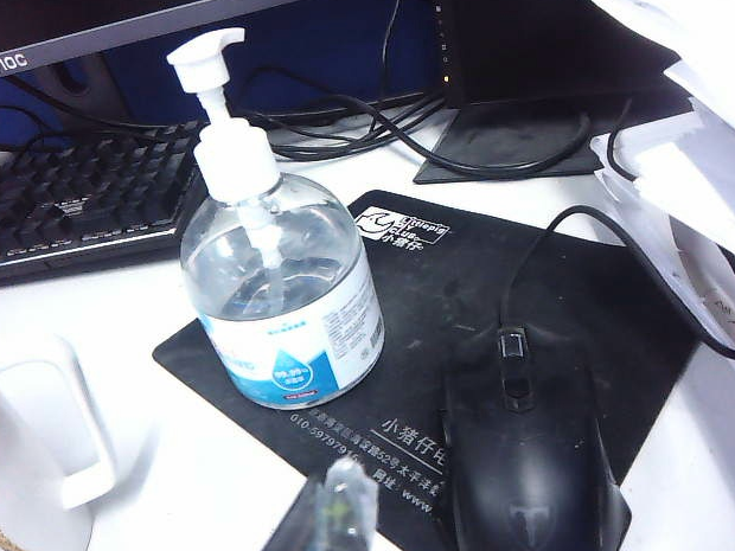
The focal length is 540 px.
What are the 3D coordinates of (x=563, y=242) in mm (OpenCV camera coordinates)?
(120, -20, 329)

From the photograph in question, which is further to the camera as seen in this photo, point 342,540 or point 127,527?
point 127,527

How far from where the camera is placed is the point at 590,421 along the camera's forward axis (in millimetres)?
193

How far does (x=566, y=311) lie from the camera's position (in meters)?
0.284

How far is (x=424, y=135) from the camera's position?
19.26 inches

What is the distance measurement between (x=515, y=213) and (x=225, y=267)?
0.700ft

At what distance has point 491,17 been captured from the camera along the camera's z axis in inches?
14.97

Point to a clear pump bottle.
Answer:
(273, 277)

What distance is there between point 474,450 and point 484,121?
33.9cm

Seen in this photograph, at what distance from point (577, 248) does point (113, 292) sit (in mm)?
315

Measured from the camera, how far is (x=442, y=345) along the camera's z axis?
0.282m

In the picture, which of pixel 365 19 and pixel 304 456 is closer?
pixel 304 456

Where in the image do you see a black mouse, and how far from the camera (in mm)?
(532, 455), 184 mm

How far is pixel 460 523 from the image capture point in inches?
7.40

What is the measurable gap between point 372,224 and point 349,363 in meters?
0.153

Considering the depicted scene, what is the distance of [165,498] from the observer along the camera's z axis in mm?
245

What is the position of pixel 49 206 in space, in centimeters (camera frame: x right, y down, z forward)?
(-24.7, -5.3, 42.3)

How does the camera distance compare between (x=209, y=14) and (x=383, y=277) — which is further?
(x=209, y=14)

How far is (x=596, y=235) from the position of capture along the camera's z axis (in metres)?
0.328
